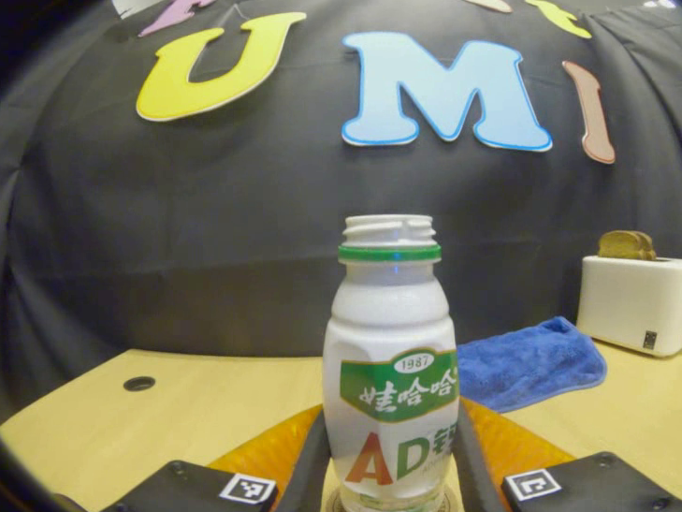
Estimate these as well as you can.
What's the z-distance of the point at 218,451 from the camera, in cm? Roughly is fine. The camera is 22 cm from the point at 218,451.
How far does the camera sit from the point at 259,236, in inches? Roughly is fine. I'd estimate 18 in.
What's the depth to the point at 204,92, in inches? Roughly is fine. Its depth is about 17 in.
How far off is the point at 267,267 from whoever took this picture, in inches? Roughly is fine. Approximately 18 in.
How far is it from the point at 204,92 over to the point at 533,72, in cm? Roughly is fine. Somewhere around 66 cm.
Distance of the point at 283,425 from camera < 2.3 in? no
